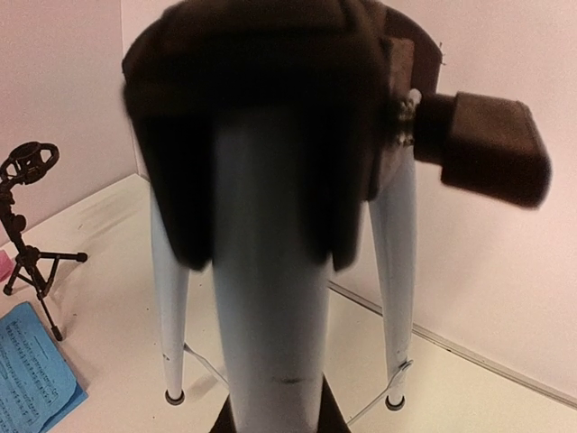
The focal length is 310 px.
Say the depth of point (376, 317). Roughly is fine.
I'd estimate 0.43 metres.

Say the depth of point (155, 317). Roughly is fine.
I'd estimate 0.40 metres.

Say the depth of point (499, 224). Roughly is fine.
I'd estimate 0.29 metres.

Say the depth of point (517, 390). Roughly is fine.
I'd estimate 0.32 metres.

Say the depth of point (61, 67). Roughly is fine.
I'd estimate 0.44 metres.

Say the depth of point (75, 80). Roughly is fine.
I'd estimate 0.48 metres.

